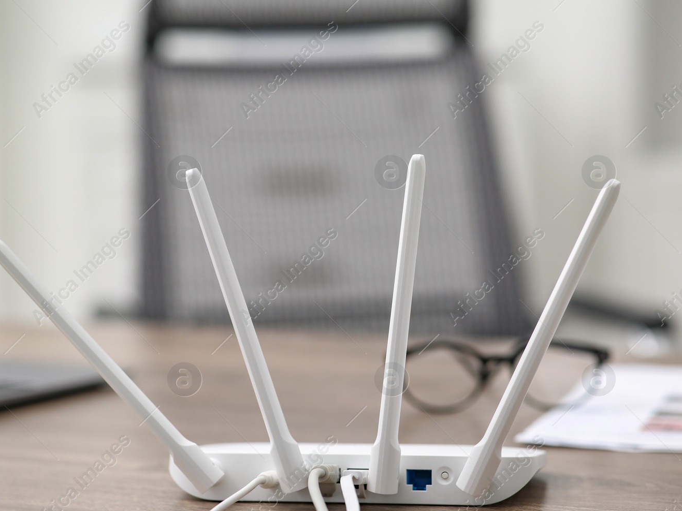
<question>How far away does the eyeglass frame at column 491, row 370 sit from the point where this was shot? Answer in a sentence.</question>
<answer>The eyeglass frame at column 491, row 370 sits about 76.4 cm away.</answer>
<question>How far away does the white antenna at column 398, row 338 sit from the point where this was shot? Answer in a sentence.</question>
<answer>The white antenna at column 398, row 338 sits about 49.8 cm away.</answer>
<question>How far away does the eyeglasses at column 476, row 368 sit from the point where this was shot? Answer in a sentence.</question>
<answer>The eyeglasses at column 476, row 368 sits about 81.3 cm away.</answer>
<question>How far away does pixel column 456, row 463 sit from the point where this was shot? Answer in a sentence.</question>
<answer>Pixel column 456, row 463 sits about 52.0 cm away.</answer>
<question>How far away does pixel column 270, row 468 sit from the point where this was shot? Answer in a sentence.</question>
<answer>Pixel column 270, row 468 sits about 52.8 cm away.</answer>
<question>How far away does pixel column 333, row 467 sit from the point where this was shot? Answer in a sentence.</question>
<answer>Pixel column 333, row 467 sits about 52.1 cm away.</answer>
